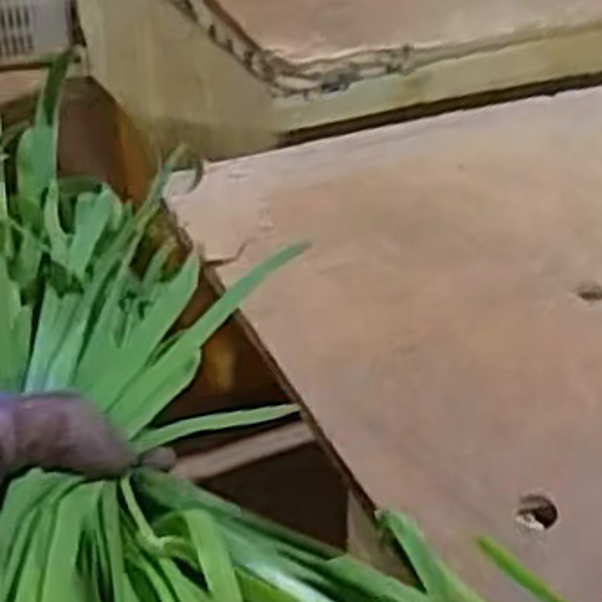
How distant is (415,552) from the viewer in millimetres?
435

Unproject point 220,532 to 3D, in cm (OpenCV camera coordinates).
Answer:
(-2.7, 7.9, 39.7)

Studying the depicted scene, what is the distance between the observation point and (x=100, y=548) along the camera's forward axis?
38.8 centimetres

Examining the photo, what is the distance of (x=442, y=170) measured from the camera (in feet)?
2.659

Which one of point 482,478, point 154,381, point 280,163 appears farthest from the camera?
point 280,163

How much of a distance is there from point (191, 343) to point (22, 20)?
129.9 centimetres

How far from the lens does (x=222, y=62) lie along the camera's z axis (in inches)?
39.45

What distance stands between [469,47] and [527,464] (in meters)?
0.450

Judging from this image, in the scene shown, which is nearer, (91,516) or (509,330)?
(91,516)

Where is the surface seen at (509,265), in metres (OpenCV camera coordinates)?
(0.133, -0.022, 0.727)

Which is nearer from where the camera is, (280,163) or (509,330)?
(509,330)

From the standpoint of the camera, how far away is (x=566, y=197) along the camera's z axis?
78.8cm

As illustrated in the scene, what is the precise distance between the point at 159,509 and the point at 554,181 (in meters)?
0.488

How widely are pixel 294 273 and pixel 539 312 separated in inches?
5.96

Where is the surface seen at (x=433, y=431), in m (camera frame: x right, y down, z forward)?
(0.070, 0.069, 0.610)

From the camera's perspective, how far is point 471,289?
2.325ft

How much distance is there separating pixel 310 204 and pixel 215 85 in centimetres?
29.9

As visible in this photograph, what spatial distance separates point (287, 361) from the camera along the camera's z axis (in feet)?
2.121

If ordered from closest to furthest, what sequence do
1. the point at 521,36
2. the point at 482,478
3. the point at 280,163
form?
the point at 482,478 < the point at 280,163 < the point at 521,36

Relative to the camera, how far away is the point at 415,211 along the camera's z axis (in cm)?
77.4

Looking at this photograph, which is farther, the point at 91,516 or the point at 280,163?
the point at 280,163

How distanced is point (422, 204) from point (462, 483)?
0.821ft

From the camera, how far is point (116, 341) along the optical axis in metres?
0.477
